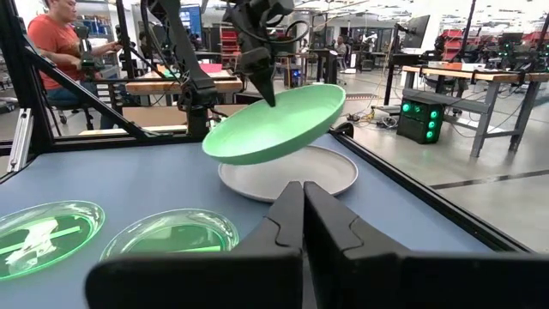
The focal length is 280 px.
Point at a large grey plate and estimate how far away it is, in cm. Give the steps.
Position in the image: (292, 174)
Edge pixels: (222, 181), (357, 166)
Apparent size = sqrt((357 - 222)**2 + (181 - 166)**2) = 136 px
Real size ~ 25.2 cm
Distance from the camera = focal length * real size / apparent size = 280 * 25.2 / 136 = 51.9 cm
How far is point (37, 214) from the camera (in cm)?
40.7
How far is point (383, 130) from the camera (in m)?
4.04
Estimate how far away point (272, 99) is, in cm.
55.8
